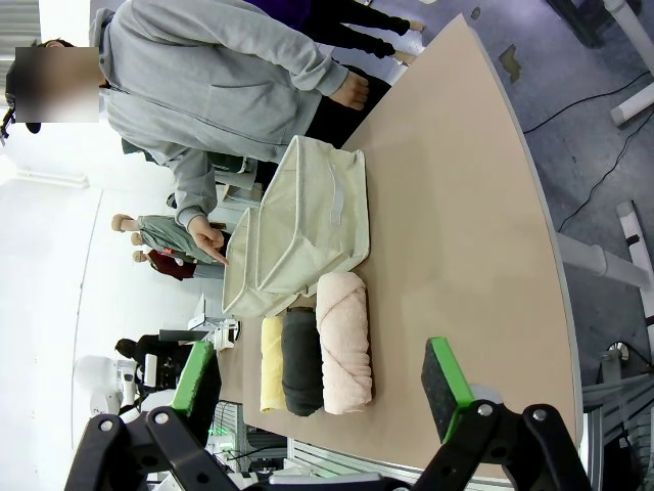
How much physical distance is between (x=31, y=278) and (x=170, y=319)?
212.2 cm

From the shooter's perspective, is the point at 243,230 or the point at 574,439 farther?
the point at 243,230

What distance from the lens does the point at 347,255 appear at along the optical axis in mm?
596

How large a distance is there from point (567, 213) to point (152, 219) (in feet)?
8.720

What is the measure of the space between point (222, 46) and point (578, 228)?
46.91 inches

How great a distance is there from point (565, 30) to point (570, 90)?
11.72 inches

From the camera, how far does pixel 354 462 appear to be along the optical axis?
2.535 ft

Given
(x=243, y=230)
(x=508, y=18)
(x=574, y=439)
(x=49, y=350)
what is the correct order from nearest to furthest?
(x=574, y=439) → (x=243, y=230) → (x=508, y=18) → (x=49, y=350)

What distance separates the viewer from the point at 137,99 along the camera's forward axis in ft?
2.369

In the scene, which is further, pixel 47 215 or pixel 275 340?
pixel 47 215

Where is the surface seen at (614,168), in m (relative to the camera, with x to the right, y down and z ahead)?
(0.942, -0.277, 0.935)

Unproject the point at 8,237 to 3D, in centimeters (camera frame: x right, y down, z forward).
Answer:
(-457.9, -21.2, 388.2)

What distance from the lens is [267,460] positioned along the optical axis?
6.645ft

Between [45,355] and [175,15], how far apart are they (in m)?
4.742

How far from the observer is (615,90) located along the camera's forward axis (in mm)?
918

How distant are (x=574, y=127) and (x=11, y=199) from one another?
21.227 ft

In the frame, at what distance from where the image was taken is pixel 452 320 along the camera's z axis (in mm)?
413

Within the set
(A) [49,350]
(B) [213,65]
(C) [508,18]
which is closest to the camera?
(B) [213,65]

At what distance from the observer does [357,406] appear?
499 mm

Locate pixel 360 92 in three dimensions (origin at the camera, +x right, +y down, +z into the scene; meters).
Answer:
(0.067, -0.334, 0.724)

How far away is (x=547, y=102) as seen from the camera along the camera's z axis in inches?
47.26

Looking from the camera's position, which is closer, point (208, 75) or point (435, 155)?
point (435, 155)

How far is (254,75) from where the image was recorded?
73.2 centimetres
